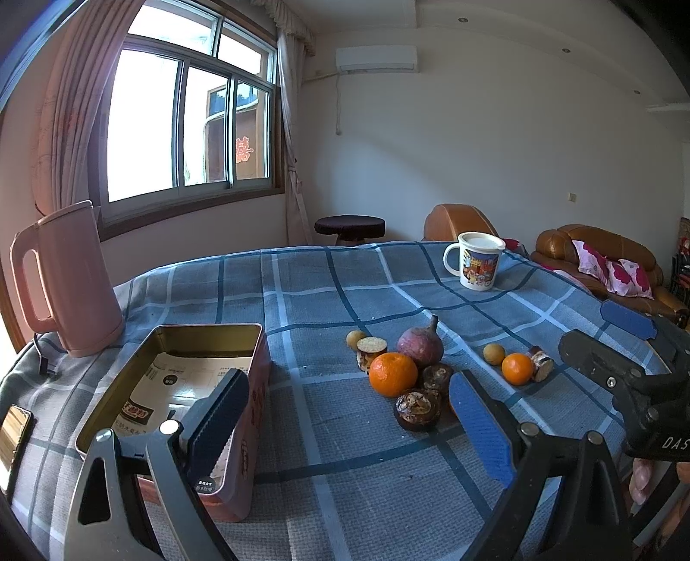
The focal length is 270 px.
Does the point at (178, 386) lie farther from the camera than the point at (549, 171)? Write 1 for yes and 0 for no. 0
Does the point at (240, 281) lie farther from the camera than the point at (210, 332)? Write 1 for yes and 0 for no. 1
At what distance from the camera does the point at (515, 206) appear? About 7.1 ft.
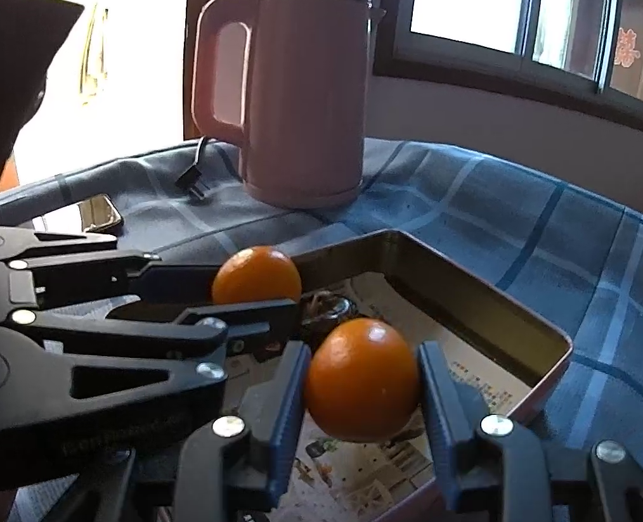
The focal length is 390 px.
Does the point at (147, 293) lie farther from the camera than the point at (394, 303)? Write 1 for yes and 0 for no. 0
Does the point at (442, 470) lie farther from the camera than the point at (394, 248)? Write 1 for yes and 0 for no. 0
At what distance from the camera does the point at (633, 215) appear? About 1.0 ft.
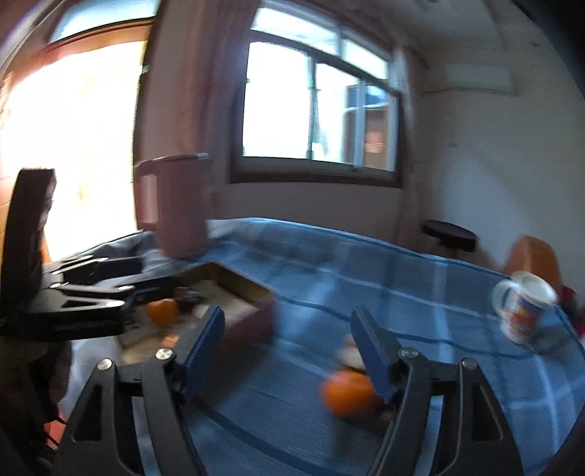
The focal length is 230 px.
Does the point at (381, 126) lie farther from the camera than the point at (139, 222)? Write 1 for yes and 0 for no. 1
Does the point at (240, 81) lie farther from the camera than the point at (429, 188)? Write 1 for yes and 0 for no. 0
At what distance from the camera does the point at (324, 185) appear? About 5.2 ft.
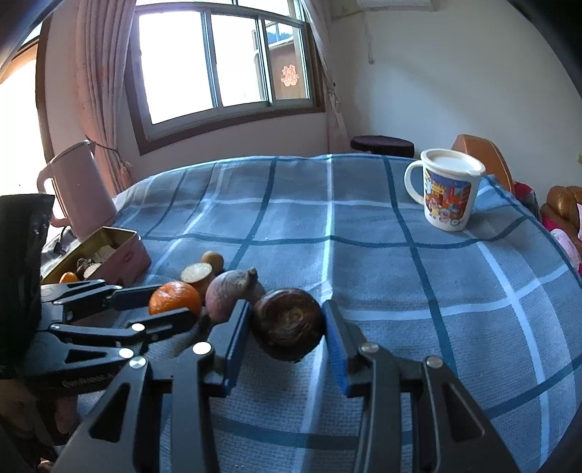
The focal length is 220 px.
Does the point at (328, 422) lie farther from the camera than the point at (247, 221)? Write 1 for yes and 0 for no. 0
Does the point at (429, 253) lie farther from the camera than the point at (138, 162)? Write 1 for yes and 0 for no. 0
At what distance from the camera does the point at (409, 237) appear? About 0.8 ft.
